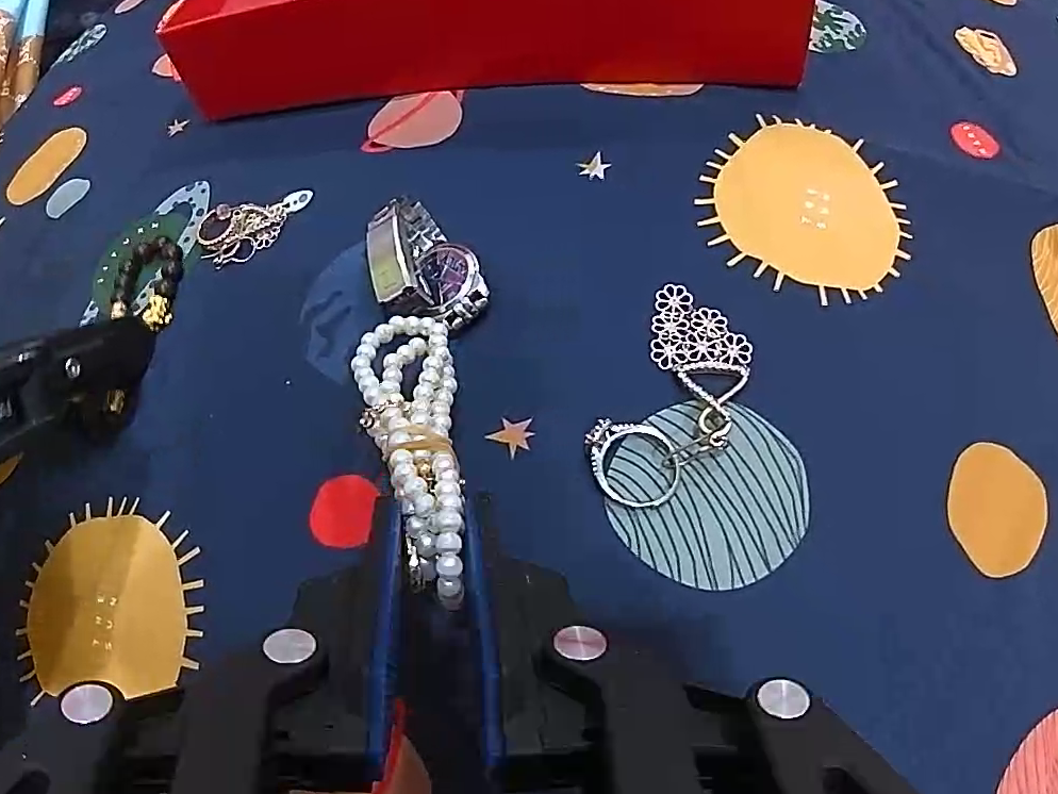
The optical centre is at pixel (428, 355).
> With axes x right, y down, z forward, give the vector in centimeters that goes from the camera to the silver wristwatch.
(-0.3, -2.2, 17.3)
